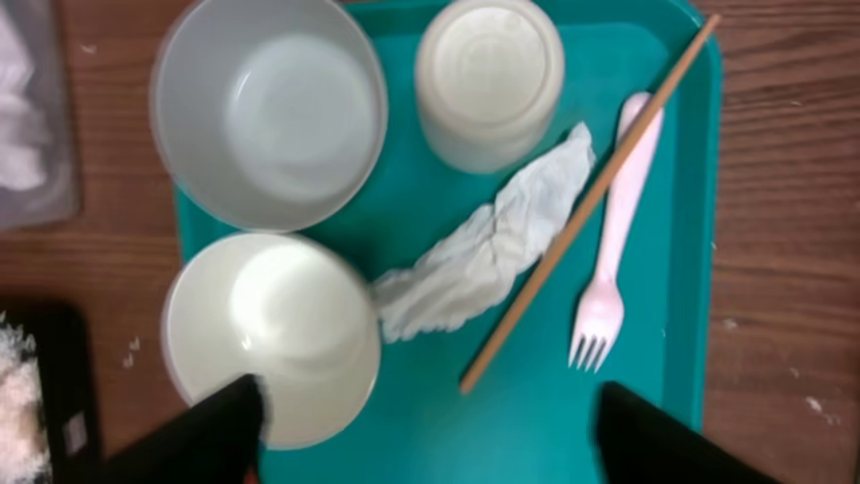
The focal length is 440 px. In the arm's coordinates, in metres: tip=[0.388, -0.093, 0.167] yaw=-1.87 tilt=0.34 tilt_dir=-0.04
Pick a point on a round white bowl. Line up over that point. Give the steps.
Round white bowl: pixel (270, 106)
Spot straight below the gripper: (455, 269)
Offset right in the picture ≈ -0.110 m
Offset up in the picture ≈ 0.091 m
Picture right, in the arm's axes = (cos(yaw), sin(yaw)) = (cos(-1.87), sin(-1.87)) = (-0.295, -0.956)
Picture up, in the arm's axes = (-sin(yaw), cos(yaw)) = (0.956, -0.295)
Move = offset right × picture right + offset up × picture up = -0.110 × (-0.295, -0.956) + 0.091 × (0.956, -0.295) = (0.119, 0.078) m
Goal = tip + move = (0.388, -0.093) + (0.119, 0.078) = (0.507, -0.015) m
Distance to move = √(0.119² + 0.078²) = 0.142 m
Already lined up (within 0.02 m)? 0.142 ≥ 0.02, so no
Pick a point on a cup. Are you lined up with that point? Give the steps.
Cup: pixel (491, 51)
Spot straight below the gripper: (455, 269)
Offset right in the picture ≈ 0.014 m
Offset up in the picture ≈ 0.096 m
Picture right, in the arm's axes = (cos(yaw), sin(yaw)) = (cos(-1.87), sin(-1.87)) = (-0.295, -0.956)
Picture up, in the arm's axes = (-sin(yaw), cos(yaw)) = (0.956, -0.295)
Move = offset right × picture right + offset up × picture up = 0.014 × (-0.295, -0.956) + 0.096 × (0.956, -0.295) = (0.088, -0.042) m
Goal = tip + move = (0.388, -0.093) + (0.088, -0.042) = (0.476, -0.135) m
Distance to move = √(0.088² + (-0.042)²) = 0.098 m
Lined up (within 0.02 m)? 0.098 ≥ 0.02, so no
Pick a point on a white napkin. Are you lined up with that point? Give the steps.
White napkin: pixel (434, 295)
Spot straight below the gripper: (455, 269)
Offset right in the picture ≈ -0.011 m
Offset up in the picture ≈ -0.015 m
Picture right, in the arm's axes = (cos(yaw), sin(yaw)) = (cos(-1.87), sin(-1.87)) = (-0.295, -0.956)
Picture up, in the arm's axes = (-sin(yaw), cos(yaw)) = (0.956, -0.295)
Move = offset right × picture right + offset up × picture up = -0.011 × (-0.295, -0.956) + (-0.015) × (0.956, -0.295) = (-0.011, 0.015) m
Goal = tip + move = (0.388, -0.093) + (-0.011, 0.015) = (0.377, -0.078) m
Distance to move = √((-0.011)² + 0.015²) = 0.019 m
Lined up (within 0.02 m)? 0.019 < 0.02, so yes
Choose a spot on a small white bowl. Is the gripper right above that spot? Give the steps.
Small white bowl: pixel (270, 315)
Spot straight below the gripper: (455, 269)
Offset right in the picture ≈ -0.115 m
Offset up in the picture ≈ -0.034 m
Picture right, in the arm's axes = (cos(yaw), sin(yaw)) = (cos(-1.87), sin(-1.87)) = (-0.295, -0.956)
Picture up, in the arm's axes = (-sin(yaw), cos(yaw)) = (0.956, -0.295)
Move = offset right × picture right + offset up × picture up = -0.115 × (-0.295, -0.956) + (-0.034) × (0.956, -0.295) = (0.001, 0.120) m
Goal = tip + move = (0.388, -0.093) + (0.001, 0.120) = (0.389, 0.027) m
Distance to move = √(0.001² + 0.120²) = 0.120 m
Lined up (within 0.02 m)? 0.120 ≥ 0.02, so no
